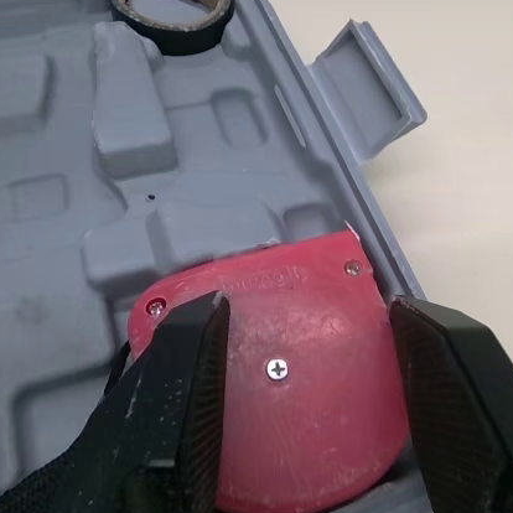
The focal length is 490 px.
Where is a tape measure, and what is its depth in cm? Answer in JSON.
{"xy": [293, 345], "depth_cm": 10.1}
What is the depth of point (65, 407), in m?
0.107
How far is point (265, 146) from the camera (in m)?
0.147
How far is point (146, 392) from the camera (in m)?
0.070
